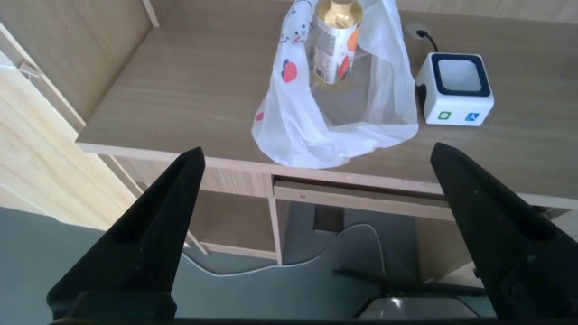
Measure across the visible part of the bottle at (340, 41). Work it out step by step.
Real span ≈ 6.7 cm
Edges: (315, 40), (356, 43)
Span in the image = √((356 - 315)² + (43 - 40)²) = 41 px
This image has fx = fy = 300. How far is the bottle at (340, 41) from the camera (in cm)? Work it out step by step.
Depth = focal length · real span / span in the image = 300 · 6.7 / 41 = 49.0 cm
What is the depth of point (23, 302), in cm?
107.3
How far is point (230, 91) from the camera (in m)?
0.561
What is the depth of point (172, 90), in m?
0.562
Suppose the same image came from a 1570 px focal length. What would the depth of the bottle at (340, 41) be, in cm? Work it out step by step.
Depth = focal length · real span / span in the image = 1570 · 6.7 / 41 = 256.6 cm
